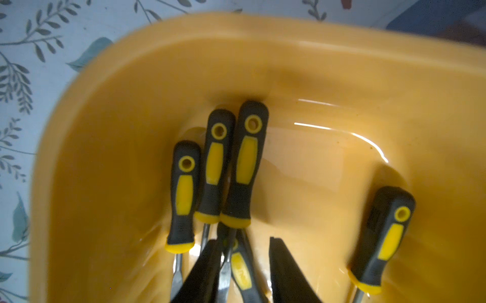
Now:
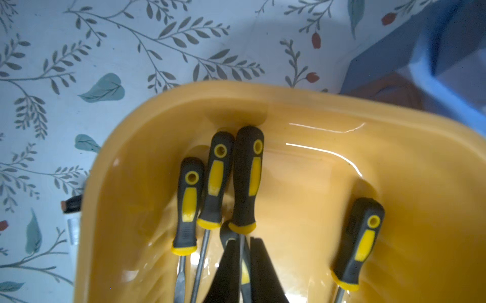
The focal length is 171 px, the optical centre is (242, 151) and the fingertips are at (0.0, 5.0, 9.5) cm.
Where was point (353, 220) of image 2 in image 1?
[376, 212]
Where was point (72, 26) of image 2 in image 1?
out of view
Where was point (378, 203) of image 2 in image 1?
[407, 192]
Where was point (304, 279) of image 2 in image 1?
[316, 279]
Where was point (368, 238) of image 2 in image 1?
[395, 234]
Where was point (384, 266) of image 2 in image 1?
[414, 267]
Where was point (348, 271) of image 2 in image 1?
[369, 271]
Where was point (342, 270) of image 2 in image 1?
[361, 269]
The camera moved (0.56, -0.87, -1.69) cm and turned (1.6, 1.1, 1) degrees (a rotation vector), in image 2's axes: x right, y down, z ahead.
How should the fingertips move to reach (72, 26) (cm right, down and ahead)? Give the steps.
Same point in image 1: out of view, so can't triangulate
Estimated depth ≈ 11.7 cm
Right of the camera ≈ -11.7 cm
Down from the camera ≈ -8.1 cm
From the fingertips = (right, down, depth) - fingertips = (-11.7, -8.1, 11.7) - (0.0, 5.0, 9.5) = (-11.7, -13.1, 2.2) cm
Between the fingers? no
